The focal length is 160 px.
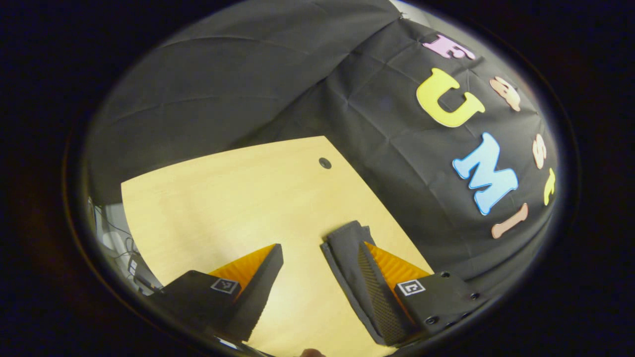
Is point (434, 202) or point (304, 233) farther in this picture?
point (434, 202)

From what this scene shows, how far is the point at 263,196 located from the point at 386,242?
1.570 feet

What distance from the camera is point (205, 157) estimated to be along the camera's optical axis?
0.34 meters

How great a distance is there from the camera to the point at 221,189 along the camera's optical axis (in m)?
0.33

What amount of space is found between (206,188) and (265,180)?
6.36 inches

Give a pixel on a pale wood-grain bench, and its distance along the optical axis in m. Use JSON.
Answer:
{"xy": [238, 198], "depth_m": 0.340}

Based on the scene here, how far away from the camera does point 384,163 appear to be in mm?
722

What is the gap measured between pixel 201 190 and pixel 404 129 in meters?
0.79

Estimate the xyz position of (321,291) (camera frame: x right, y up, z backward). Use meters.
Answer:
(0.008, -0.302, -0.300)

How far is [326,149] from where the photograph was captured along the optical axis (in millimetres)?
662

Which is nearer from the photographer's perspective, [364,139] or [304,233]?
[304,233]

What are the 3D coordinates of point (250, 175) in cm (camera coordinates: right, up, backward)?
(-18.1, 2.0, -39.4)

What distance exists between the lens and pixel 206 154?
2.478 ft

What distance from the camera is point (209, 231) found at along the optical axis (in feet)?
0.84

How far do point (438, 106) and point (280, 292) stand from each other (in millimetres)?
924

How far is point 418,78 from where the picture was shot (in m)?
0.47

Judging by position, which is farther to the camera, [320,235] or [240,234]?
[320,235]

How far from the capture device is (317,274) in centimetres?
32.7

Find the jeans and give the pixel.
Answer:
(347, 253)
